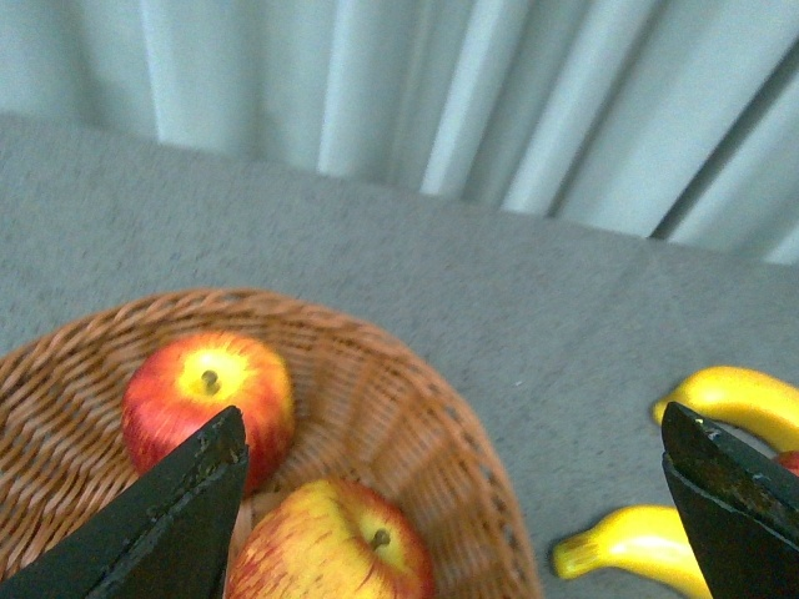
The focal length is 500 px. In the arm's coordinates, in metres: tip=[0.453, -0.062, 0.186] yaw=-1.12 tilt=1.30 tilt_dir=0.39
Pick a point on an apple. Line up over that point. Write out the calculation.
Apple: at (337, 542)
Spot straight below the gripper: (367, 544)
Error right in the image ≈ -0.010 m
Error up in the image ≈ 0.000 m
Image right, in the arm's axes = (cos(yaw), sin(yaw)) = (cos(-1.12), sin(-1.12)) = (0.436, -0.900)
Image up, in the arm's axes = (-sin(yaw), cos(yaw)) = (0.900, 0.436)
Move = error right × image right + error up × image up = -0.010 × (0.436, -0.900) + 0.000 × (0.900, 0.436) = (-0.004, 0.009) m
Target = tip + move = (0.453, -0.062) + (-0.004, 0.009) = (0.449, -0.053) m
Distance to move = √((-0.004)² + 0.009²) = 0.010 m
Lined up before moving (within 0.02 m)? 0.010 < 0.02, so yes
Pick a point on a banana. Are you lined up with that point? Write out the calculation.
Banana: at (744, 398)
Spot straight below the gripper: (367, 544)
Error right in the image ≈ 0.266 m
Error up in the image ≈ 0.134 m
Image right, in the arm's axes = (cos(yaw), sin(yaw)) = (cos(-1.12), sin(-1.12)) = (0.436, -0.900)
Image up, in the arm's axes = (-sin(yaw), cos(yaw)) = (0.900, 0.436)
Move = error right × image right + error up × image up = 0.266 × (0.436, -0.900) + 0.134 × (0.900, 0.436) = (0.237, -0.181) m
Target = tip + move = (0.453, -0.062) + (0.237, -0.181) = (0.690, -0.243) m
Distance to move = √(0.237² + (-0.181)²) = 0.298 m
Lined up (within 0.02 m)? 0.298 ≥ 0.02, so no
